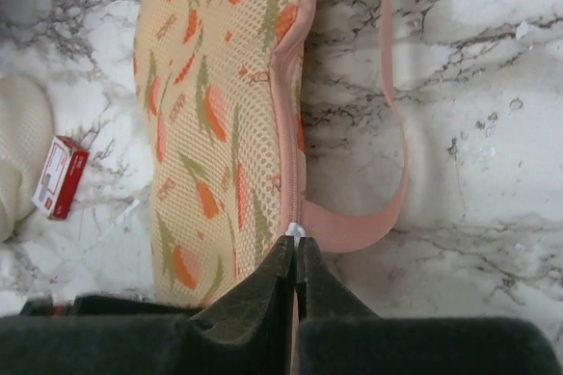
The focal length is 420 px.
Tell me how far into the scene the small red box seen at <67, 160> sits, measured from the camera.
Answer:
0.369 meters.
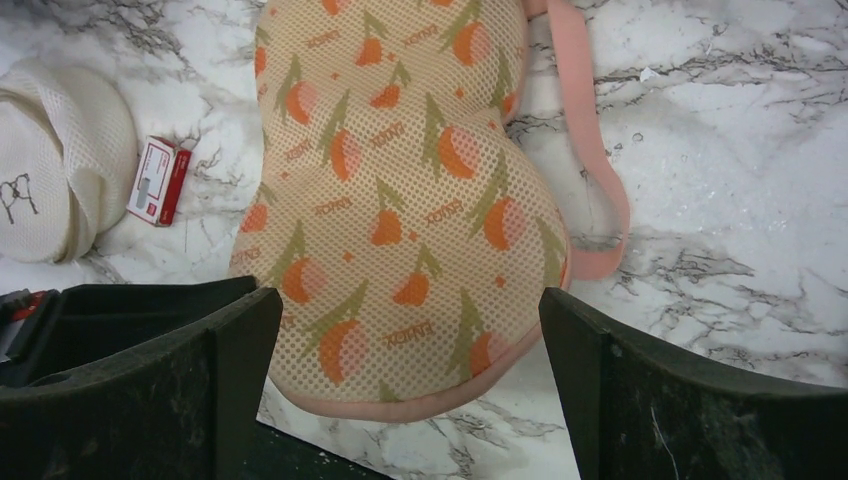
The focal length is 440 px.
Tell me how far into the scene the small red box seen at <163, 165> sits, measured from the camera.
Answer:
0.362 meters.
